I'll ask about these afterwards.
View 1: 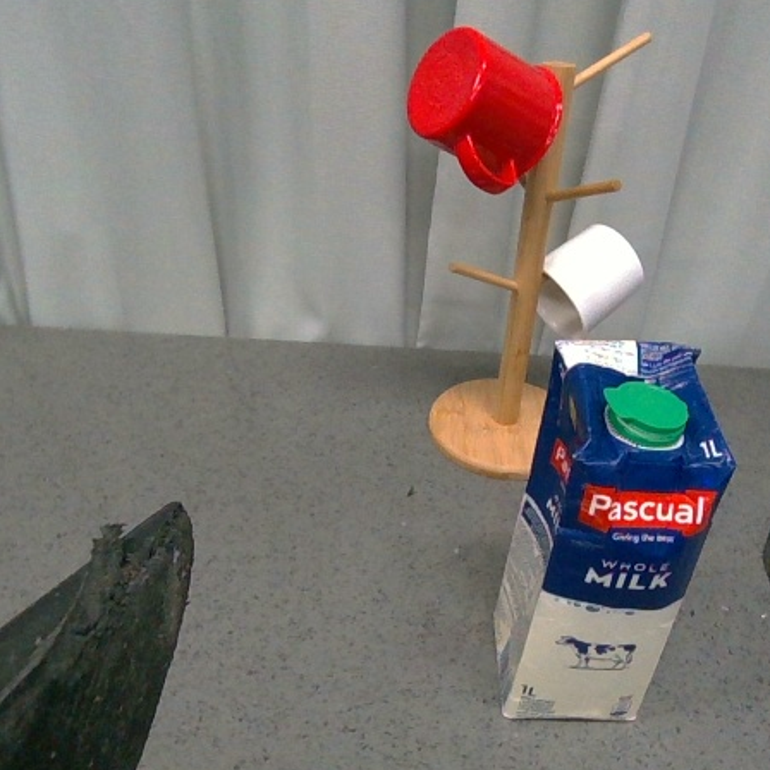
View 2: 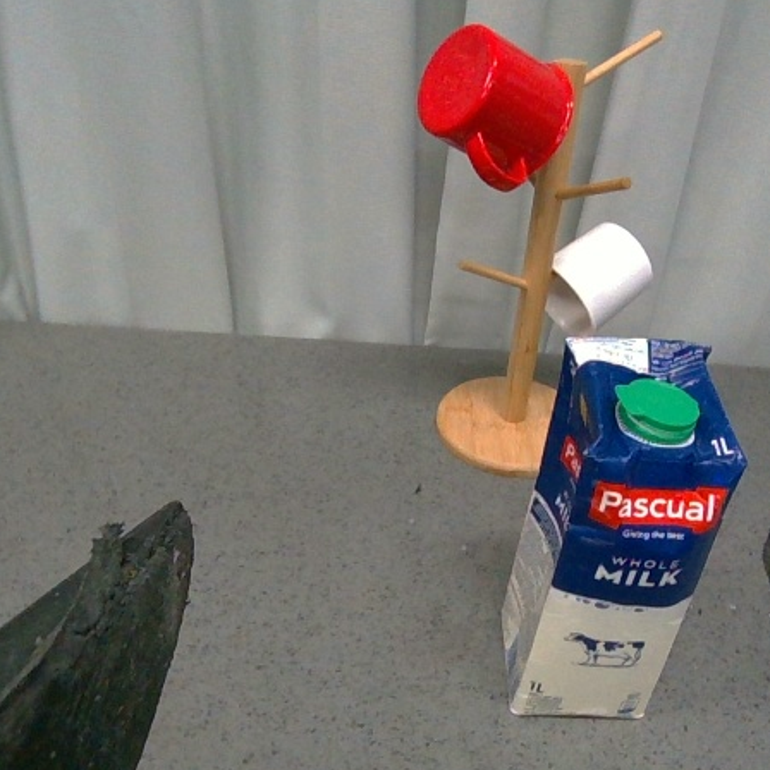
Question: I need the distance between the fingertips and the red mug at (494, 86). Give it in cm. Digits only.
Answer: 34.4

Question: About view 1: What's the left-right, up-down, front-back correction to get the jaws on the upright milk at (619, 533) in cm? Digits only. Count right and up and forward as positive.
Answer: [+7.6, -11.9, +13.7]

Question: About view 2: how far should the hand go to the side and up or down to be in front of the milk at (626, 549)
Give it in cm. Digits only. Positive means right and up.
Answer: [+8.0, -12.7]

